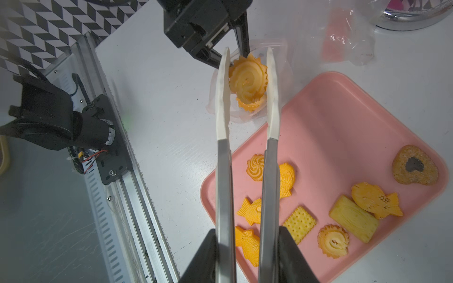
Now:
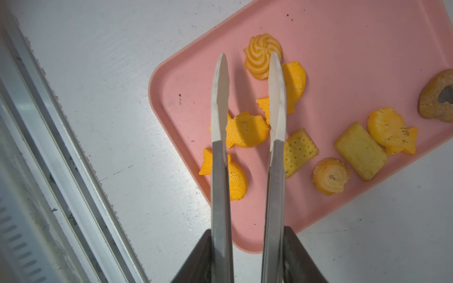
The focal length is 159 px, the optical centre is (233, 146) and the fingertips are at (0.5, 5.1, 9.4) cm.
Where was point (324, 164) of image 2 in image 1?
[324, 231]
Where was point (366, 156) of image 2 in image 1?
[358, 222]
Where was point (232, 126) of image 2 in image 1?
[250, 210]
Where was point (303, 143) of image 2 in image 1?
[303, 216]
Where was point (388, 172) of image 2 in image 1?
[383, 233]
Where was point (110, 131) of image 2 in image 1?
[179, 219]
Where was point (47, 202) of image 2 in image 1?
[143, 271]
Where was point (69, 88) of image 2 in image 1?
[159, 196]
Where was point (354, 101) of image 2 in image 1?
[337, 179]
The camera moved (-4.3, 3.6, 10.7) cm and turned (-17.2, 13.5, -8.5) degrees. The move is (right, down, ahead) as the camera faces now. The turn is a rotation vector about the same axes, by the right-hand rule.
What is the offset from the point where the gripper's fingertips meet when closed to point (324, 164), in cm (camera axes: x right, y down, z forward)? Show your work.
In image 1: (324, 231)
Lens distortion: small
Without the rotation = (324, 231) rotated by (17.2, -13.5, 8.5) degrees = (265, 180)
Disparity in x = 265 − 324 = -59 px
Pixels from centre = 265 − 233 = 32 px
Depth = (focal length × move right − pixels from centre × move ahead) / disparity = (159 × (-4.3) − 32 × 10.7) / (-59) = (-683.7 − 342.4) / (-59) = -1026.1 / (-59) = 17.4 cm
Right of the camera ≈ 9.8 cm
Down from the camera ≈ 1.8 cm
Offset = (right, down, depth) − fingertips = (9.8, 1.8, 17.4) − (0.5, 5.1, 9.4) = (9.3, -3.3, 8.0) cm
Is that point where the fingertips would close? no
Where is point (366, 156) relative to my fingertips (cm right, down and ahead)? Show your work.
In image 1: (358, 222)
Lens distortion: small
Without the rotation = (358, 222) rotated by (17.2, -13.5, 8.5) degrees = (292, 175)
Disparity in x = 292 − 366 = -74 px
Pixels from centre = 292 − 233 = 59 px
Depth = (focal length × move right − pixels from centre × move ahead) / disparity = (159 × (-4.3) − 59 × 10.7) / (-74) = (-683.7 − 631.3) / (-74) = -1315 / (-74) = 17.8 cm
Right of the camera = (x − centre x) × depth / focal length = (366 − 233) × 17.8 / 159 = 14.9 cm
Down from the camera = (y − centre y) × depth / focal length = (156 − 146) × 17.8 / 159 = 1.1 cm
Offset = (right, down, depth) − fingertips = (14.9, 1.1, 17.8) − (0.5, 5.1, 9.4) = (14.4, -4.0, 8.4) cm
Is that point where the fingertips would close? no
